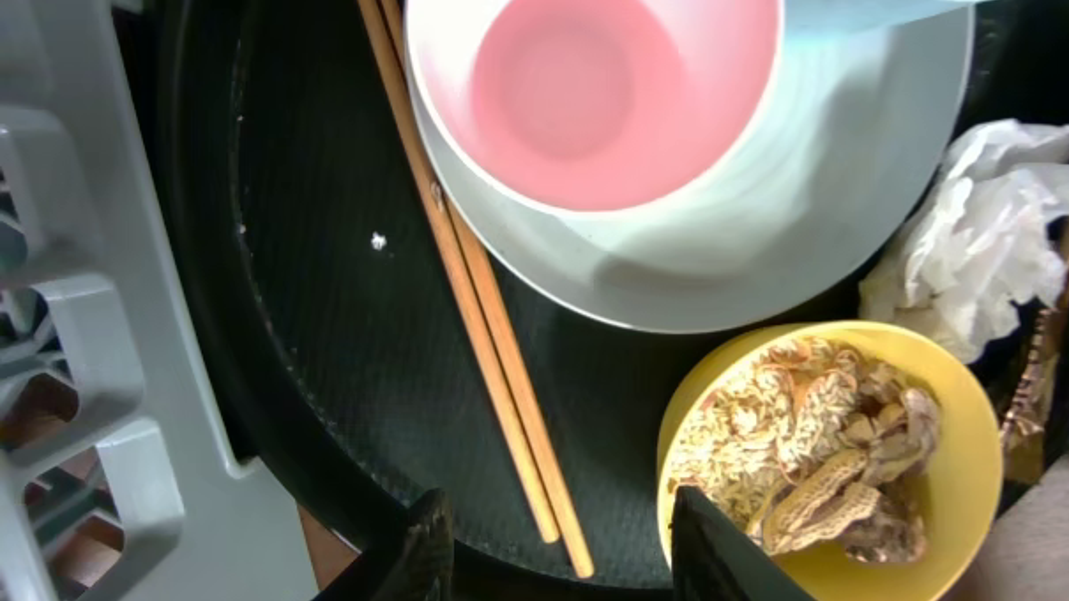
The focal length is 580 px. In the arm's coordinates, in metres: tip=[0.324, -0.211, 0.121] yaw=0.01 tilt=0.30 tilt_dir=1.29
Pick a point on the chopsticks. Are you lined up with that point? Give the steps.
Chopsticks: at (474, 324)
Going straight down, the gripper lands at: (533, 349)
Gap right in the picture ≈ -0.022 m
Gap up in the picture ≈ 0.010 m
Picture right, in the arm's axes = (cos(yaw), sin(yaw)) = (cos(0.01), sin(0.01)) = (1.000, 0.010)
Picture up, in the arm's axes = (-sin(yaw), cos(yaw)) = (-0.010, 1.000)
Move = gap right × picture right + gap up × picture up = -0.022 × (1.000, 0.010) + 0.010 × (-0.010, 1.000) = (-0.022, 0.010) m
Goal = tip + move = (0.324, -0.211) + (-0.022, 0.010) = (0.302, -0.201) m
Distance to move = √((-0.022)² + 0.010²) = 0.024 m
Lined up (within 0.02 m)? 0.024 ≥ 0.02, so no
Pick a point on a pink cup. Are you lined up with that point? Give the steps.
Pink cup: at (592, 85)
Going straight down, the gripper lands at: (533, 349)
Gap right in the picture ≈ 0.019 m
Gap up in the picture ≈ 0.094 m
Picture right, in the arm's axes = (cos(yaw), sin(yaw)) = (cos(0.01), sin(0.01)) = (1.000, 0.010)
Picture up, in the arm's axes = (-sin(yaw), cos(yaw)) = (-0.010, 1.000)
Move = gap right × picture right + gap up × picture up = 0.019 × (1.000, 0.010) + 0.094 × (-0.010, 1.000) = (0.018, 0.094) m
Goal = tip + move = (0.324, -0.211) + (0.018, 0.094) = (0.342, -0.117) m
Distance to move = √(0.018² + 0.094²) = 0.096 m
Lined up (within 0.02 m)? 0.096 ≥ 0.02, so no
